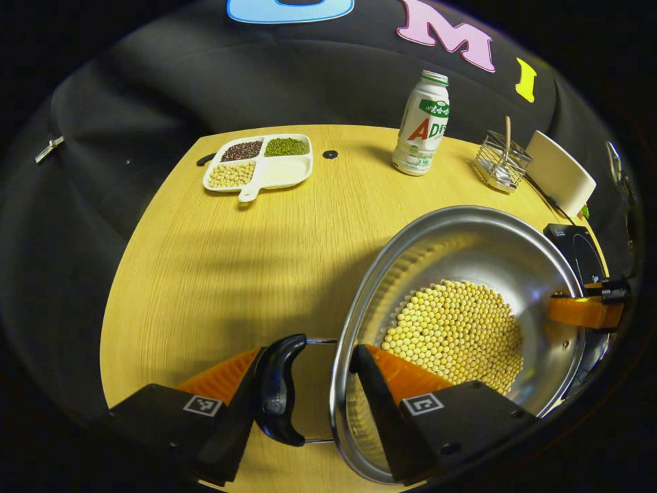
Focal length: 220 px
What's the distance to pixel column 248, row 142 from the camera position? Give it in cm. Use a full sentence.
The distance between the lens and pixel column 248, row 142 is 34.1 cm.

What's the camera's distance to pixel column 279, row 408? Give it in cm. Use a full sentence.
In camera coordinates, pixel column 279, row 408 has a depth of 8.1 cm.

Of pixel column 148, row 226 and pixel column 334, row 111, which lies nearer to the camera? Use a full sentence.
Between pixel column 148, row 226 and pixel column 334, row 111, the one more in the foreground is pixel column 148, row 226.

does pixel column 261, row 110 exceed 64 cm in distance from the camera
True or false?
false

What's the z-distance of pixel column 202, row 278 from the camera? Give it in cm. Use a full sentence.
The range from the camera to pixel column 202, row 278 is 20.0 cm.

